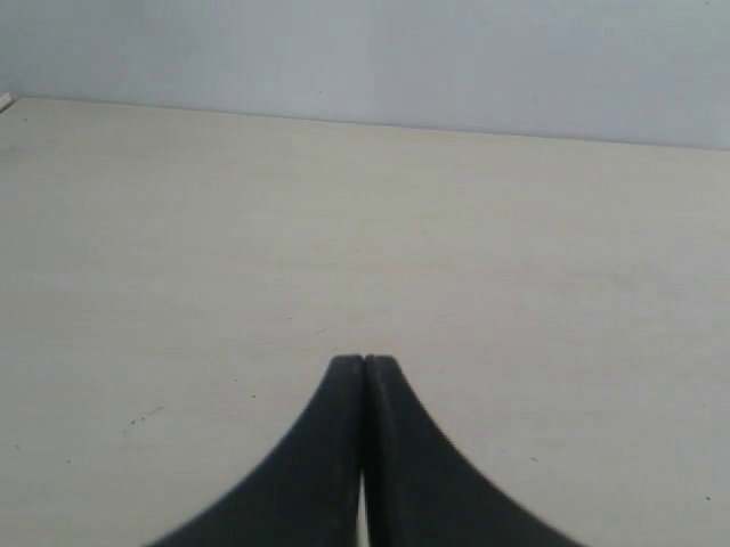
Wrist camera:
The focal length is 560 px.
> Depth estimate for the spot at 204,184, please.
20.5 inches.
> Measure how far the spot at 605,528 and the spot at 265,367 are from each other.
7.9 inches.
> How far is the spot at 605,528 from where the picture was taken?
11.0 inches.
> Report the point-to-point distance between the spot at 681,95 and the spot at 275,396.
22.9 inches.
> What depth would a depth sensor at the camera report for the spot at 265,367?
13.6 inches.
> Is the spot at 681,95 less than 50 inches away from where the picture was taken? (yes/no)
Yes.
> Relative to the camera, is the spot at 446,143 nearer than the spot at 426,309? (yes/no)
No.
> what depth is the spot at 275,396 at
13.0 inches.
